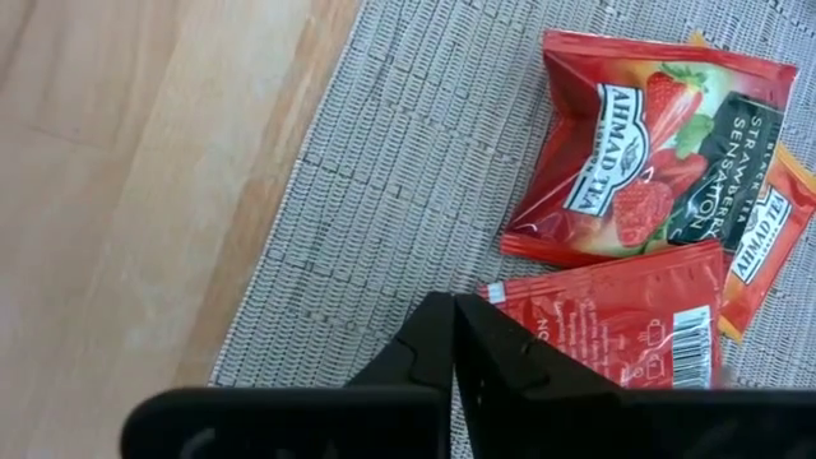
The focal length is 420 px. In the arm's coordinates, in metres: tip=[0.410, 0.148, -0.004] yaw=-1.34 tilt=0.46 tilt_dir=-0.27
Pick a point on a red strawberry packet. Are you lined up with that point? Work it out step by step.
Red strawberry packet: pixel (638, 153)
Spot straight below the gripper: (449, 303)
Offset right in the picture ≈ 0.043 m
Offset up in the picture ≈ 0.039 m
Picture right, in the arm's axes = (cos(yaw), sin(yaw)) = (cos(-1.34), sin(-1.34)) = (0.229, -0.973)
Picture up, in the arm's axes = (-sin(yaw), cos(yaw)) = (0.973, 0.229)
Move = offset right × picture right + offset up × picture up = 0.043 × (0.229, -0.973) + 0.039 × (0.973, 0.229) = (0.048, -0.033) m
Goal = tip + move = (0.410, 0.148) + (0.048, -0.033) = (0.458, 0.115) m
Length of the move = √(0.048² + (-0.033)²) = 0.058 m
Lined up (within 0.02 m)? 0.058 ≥ 0.02, so no
